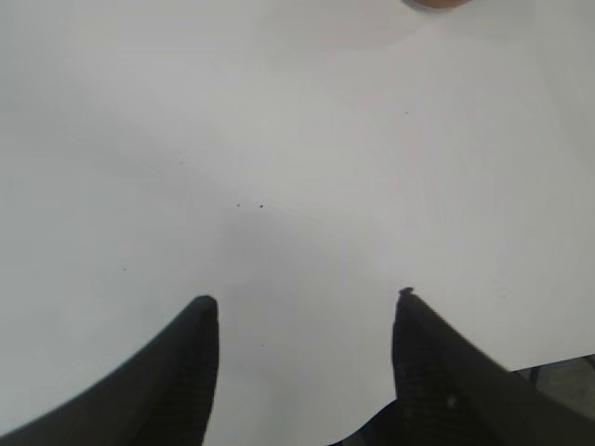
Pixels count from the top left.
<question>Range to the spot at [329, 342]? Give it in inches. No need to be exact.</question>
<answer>11in</answer>
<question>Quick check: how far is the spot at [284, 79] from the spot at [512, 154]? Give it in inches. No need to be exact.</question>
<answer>6in</answer>
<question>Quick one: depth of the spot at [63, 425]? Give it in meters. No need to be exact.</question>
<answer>0.07m</answer>
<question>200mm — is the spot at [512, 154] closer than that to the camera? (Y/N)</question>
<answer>N</answer>
